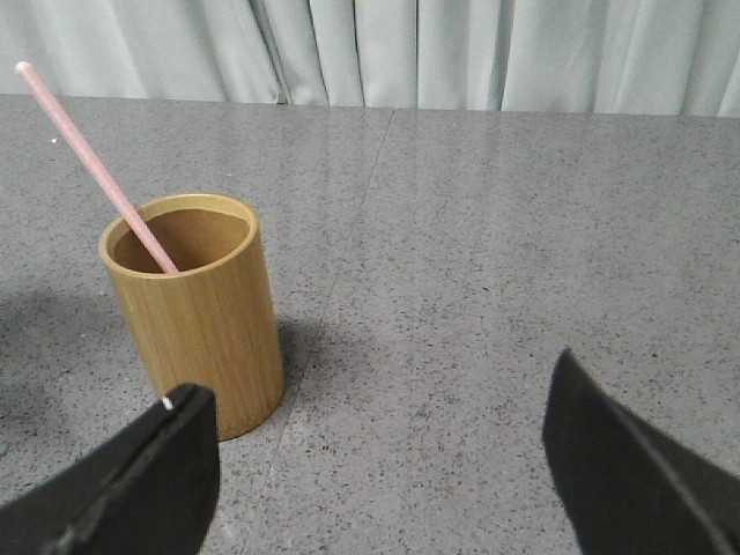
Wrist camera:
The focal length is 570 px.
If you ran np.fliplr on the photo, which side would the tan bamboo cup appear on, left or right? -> right
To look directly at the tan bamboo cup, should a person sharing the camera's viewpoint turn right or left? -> left
